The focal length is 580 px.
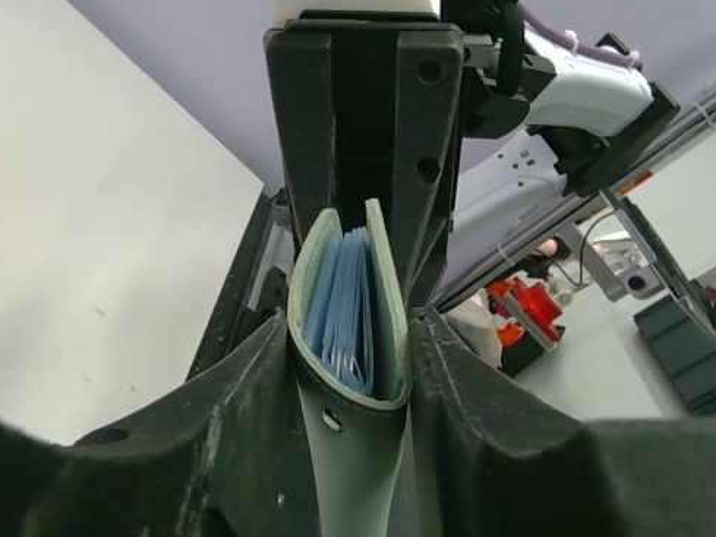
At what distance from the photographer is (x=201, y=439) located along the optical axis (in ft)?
0.226

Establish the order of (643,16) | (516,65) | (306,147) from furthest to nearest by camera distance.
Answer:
(643,16)
(516,65)
(306,147)

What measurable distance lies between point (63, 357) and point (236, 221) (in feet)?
1.043

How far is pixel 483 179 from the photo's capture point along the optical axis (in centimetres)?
54.4

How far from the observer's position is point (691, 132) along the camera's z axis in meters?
0.749

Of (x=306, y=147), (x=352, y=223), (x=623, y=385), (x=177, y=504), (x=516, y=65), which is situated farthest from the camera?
(x=623, y=385)

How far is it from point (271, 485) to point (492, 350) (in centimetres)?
95.1

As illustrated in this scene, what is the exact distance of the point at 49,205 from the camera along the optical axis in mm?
478

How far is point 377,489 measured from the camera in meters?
0.145

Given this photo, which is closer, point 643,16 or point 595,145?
point 595,145

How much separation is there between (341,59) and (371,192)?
0.053 m

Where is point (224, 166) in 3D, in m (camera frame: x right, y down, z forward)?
(-0.174, -0.135, 0.756)

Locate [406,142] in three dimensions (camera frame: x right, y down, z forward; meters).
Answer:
(0.016, -0.042, 0.192)

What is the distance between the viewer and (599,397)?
105.04 inches

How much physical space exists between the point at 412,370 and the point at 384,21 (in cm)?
12.8

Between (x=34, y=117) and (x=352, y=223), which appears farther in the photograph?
(x=34, y=117)

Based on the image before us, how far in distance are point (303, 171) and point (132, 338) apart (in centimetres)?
32.4

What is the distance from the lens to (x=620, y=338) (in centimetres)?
280.4

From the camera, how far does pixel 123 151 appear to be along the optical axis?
0.601m

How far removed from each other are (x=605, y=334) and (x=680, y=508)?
314.9 cm

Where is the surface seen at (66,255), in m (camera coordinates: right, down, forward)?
(-0.231, -0.011, 0.461)

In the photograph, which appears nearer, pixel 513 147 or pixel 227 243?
pixel 513 147

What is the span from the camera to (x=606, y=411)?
258.5 centimetres
